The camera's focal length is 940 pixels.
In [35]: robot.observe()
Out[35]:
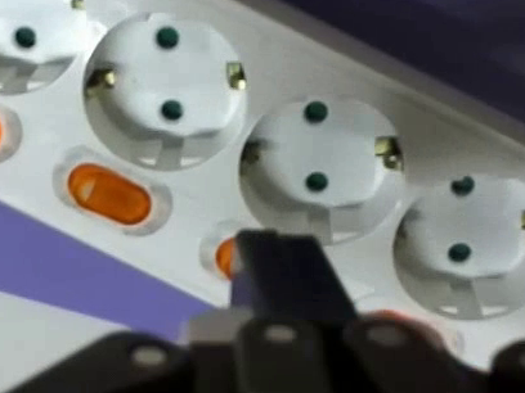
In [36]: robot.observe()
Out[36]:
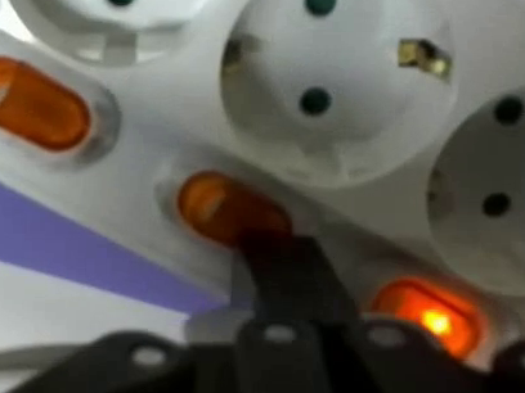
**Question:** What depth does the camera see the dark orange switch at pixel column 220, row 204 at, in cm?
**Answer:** 16.9

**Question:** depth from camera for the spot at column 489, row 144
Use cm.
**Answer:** 18.8

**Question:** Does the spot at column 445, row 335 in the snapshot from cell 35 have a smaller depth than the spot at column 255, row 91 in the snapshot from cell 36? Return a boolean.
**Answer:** false

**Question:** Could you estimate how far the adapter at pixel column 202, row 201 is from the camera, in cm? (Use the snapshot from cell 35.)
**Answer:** 23.5

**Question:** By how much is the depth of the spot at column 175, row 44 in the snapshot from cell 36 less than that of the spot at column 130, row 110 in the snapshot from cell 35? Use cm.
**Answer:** 8.0

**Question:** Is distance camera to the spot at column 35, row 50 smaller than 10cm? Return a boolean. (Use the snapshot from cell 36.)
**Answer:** false

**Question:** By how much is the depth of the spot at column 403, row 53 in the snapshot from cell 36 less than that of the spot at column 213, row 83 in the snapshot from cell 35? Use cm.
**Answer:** 6.0

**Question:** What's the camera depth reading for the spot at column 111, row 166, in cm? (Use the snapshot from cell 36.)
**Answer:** 16.5

